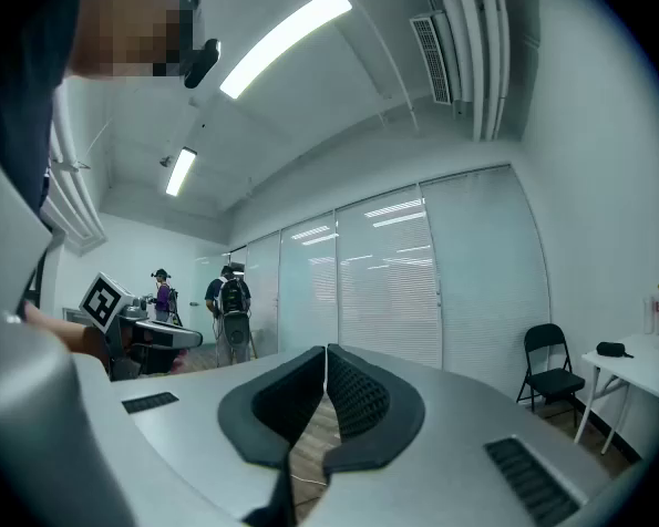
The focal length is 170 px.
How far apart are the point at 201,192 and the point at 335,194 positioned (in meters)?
3.099

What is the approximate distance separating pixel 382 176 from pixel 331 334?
2.082 metres

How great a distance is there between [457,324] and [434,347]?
0.302 meters

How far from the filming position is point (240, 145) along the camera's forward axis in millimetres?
2145

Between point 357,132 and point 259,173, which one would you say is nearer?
point 357,132

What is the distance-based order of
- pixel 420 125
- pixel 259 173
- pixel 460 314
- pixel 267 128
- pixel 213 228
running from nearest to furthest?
pixel 460 314 → pixel 420 125 → pixel 267 128 → pixel 259 173 → pixel 213 228

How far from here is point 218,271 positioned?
3.577 meters

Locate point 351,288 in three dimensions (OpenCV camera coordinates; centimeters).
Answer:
(26.0, 29.3, 194.0)

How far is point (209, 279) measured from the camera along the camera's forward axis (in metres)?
3.372

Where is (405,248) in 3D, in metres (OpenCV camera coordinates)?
(0.802, -0.157, 1.663)

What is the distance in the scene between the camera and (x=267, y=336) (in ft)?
8.627

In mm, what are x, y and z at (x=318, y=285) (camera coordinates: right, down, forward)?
(-148, 288, 2210)

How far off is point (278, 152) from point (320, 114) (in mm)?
940

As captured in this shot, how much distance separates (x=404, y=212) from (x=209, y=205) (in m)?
4.327

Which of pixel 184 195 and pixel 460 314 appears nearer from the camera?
pixel 460 314

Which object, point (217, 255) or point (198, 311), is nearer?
point (198, 311)

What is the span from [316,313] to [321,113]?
8.816 ft

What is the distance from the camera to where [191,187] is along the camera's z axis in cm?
280.2

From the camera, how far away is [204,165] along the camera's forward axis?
7.716 feet

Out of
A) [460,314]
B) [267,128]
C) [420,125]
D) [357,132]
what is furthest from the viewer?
[357,132]

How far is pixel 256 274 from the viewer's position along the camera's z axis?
305.6 cm

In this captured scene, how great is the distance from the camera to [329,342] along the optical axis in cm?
197.4

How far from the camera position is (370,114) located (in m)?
1.747
